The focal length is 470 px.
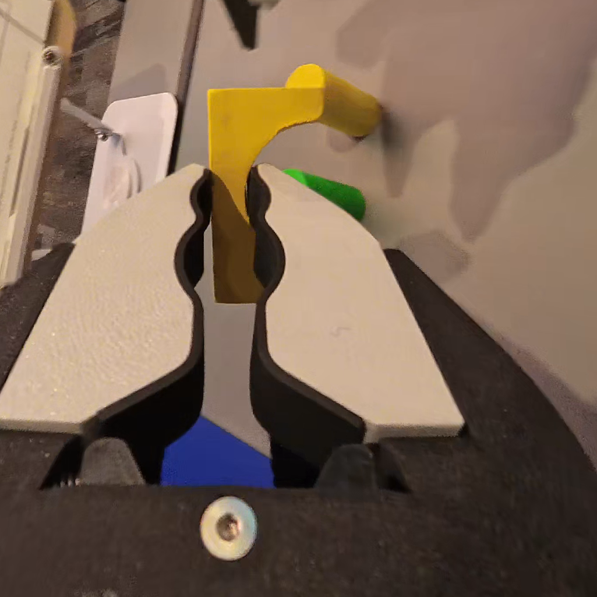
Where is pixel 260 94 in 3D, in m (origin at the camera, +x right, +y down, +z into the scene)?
(-0.010, -0.053, 0.113)

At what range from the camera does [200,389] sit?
3.04 inches

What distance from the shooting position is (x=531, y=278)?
25.3 cm

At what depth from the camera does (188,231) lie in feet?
0.314

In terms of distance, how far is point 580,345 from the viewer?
24.2 cm

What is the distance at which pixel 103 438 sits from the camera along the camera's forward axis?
0.064 meters

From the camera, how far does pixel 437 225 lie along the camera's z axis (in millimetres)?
280

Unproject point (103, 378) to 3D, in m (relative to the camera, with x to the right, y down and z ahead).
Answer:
(-0.029, 0.011, 0.069)

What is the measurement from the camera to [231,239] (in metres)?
0.128

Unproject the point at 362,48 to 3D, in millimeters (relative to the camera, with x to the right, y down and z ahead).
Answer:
(44, -174, 305)

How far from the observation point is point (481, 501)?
66mm

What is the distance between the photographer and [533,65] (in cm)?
24.4

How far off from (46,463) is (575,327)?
241mm
